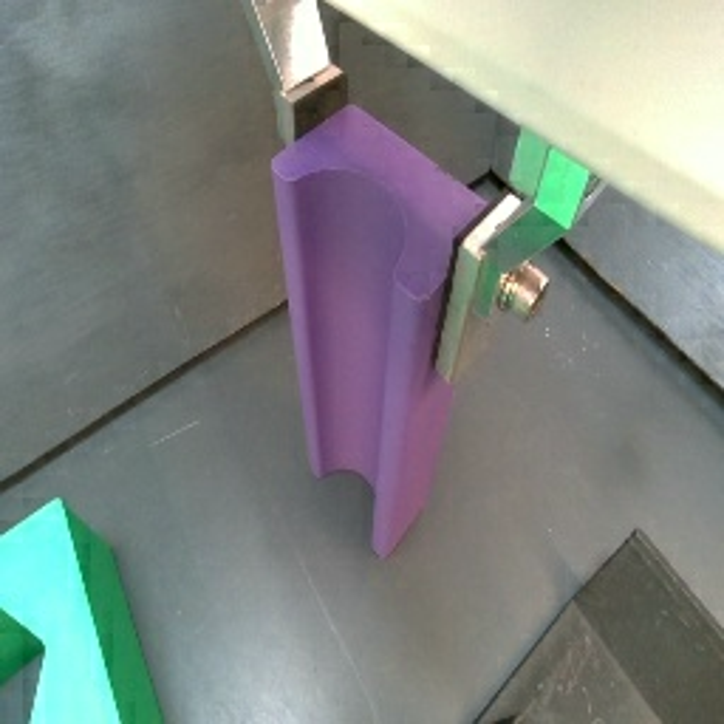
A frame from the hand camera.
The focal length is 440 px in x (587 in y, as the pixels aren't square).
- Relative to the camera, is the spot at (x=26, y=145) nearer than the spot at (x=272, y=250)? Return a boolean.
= true
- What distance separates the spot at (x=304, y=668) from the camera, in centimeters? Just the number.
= 21
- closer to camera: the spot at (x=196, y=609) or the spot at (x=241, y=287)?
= spot at (x=196, y=609)
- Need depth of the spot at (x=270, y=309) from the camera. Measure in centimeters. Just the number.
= 29
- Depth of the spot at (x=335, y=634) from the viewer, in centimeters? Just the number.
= 21
